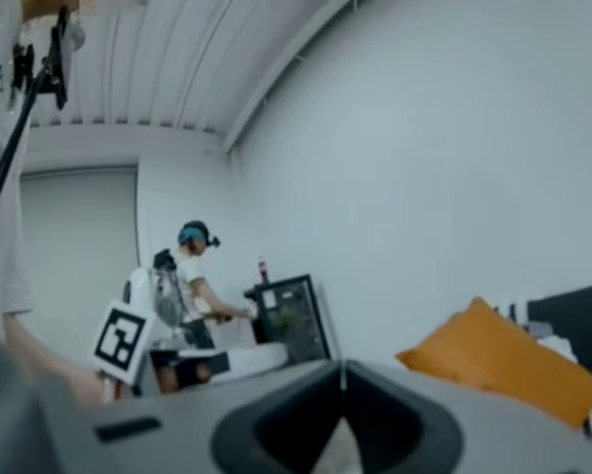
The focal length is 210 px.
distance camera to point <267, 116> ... 193.2 centimetres
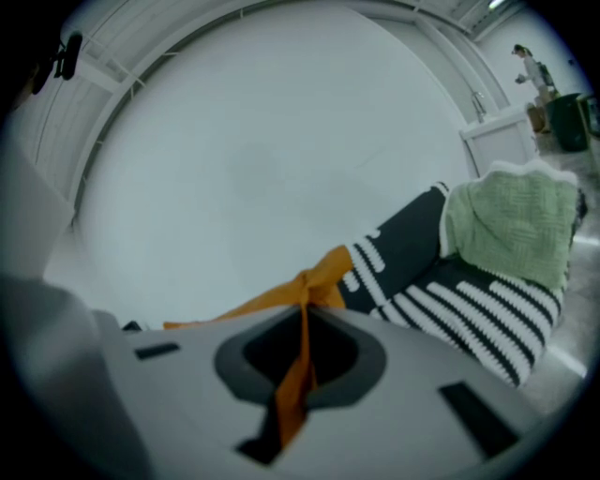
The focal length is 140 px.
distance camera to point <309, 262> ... 63.1 centimetres
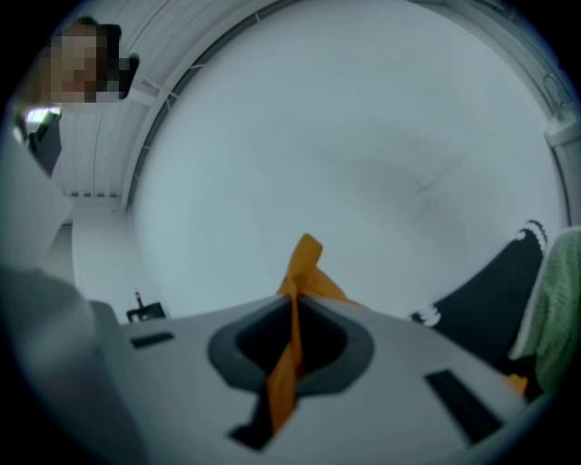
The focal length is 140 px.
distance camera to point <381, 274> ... 29.5 centimetres
